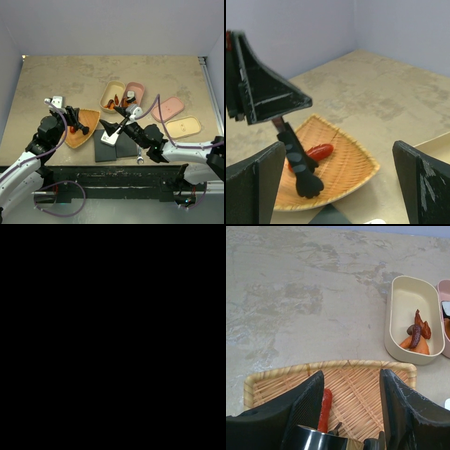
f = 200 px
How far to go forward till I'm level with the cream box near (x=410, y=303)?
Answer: Close to 10.8 inches.
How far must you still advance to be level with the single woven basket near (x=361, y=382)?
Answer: I'd say 2.8 inches.
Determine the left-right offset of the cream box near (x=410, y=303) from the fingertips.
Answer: Just about 4.2 inches right.
